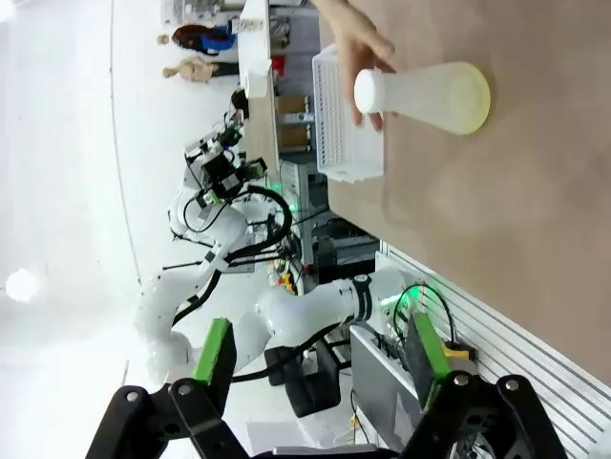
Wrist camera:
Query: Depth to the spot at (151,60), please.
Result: 3.06 m
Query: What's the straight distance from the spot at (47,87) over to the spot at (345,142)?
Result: 3.69 m
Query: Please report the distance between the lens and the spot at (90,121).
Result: 3.01 m
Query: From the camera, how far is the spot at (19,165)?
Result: 2.82 m
